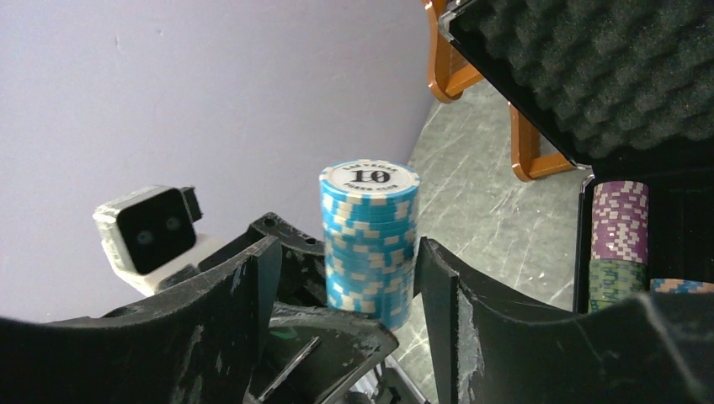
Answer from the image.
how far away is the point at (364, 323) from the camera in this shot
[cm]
In this image, the depth of the point at (364, 323) is roughly 15 cm.
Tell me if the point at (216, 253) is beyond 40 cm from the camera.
No.
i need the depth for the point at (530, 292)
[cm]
The point at (530, 292) lies at roughly 39 cm from the camera.
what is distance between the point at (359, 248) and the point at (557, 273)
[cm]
The actual distance between the point at (359, 248) and the point at (557, 273) is close to 31 cm.
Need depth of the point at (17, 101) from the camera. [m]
The depth of the point at (17, 101) is 0.43 m.
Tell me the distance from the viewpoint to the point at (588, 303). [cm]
The camera sees the point at (588, 303) at a depth of 32 cm.
